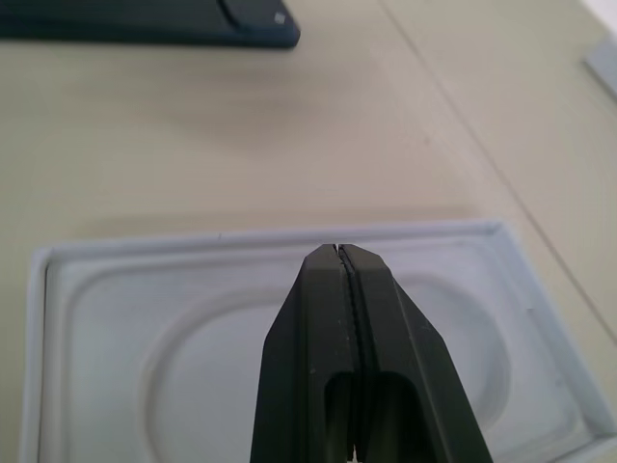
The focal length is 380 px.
How long would a straight line from pixel [151, 265] to pixel [417, 364] be? (Unit: millimeters)
Answer: 104mm.
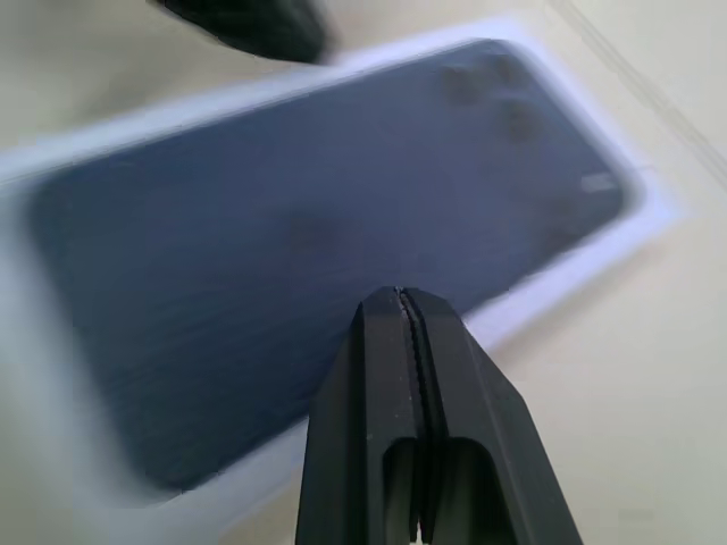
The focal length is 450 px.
How long would a straight line from pixel [27, 262] to pixel [147, 486] be? (Unit: millimeters)
Answer: 49mm.
